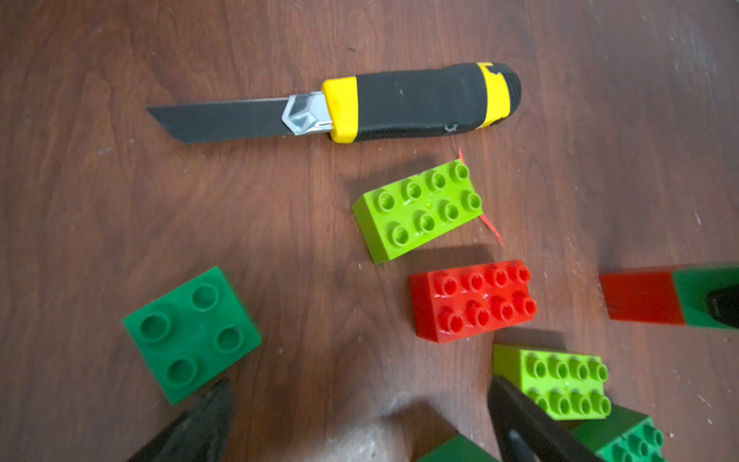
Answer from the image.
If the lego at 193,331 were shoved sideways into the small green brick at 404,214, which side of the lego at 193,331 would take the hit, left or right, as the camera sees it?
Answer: right
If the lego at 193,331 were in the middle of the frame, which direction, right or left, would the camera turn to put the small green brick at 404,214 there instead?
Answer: right
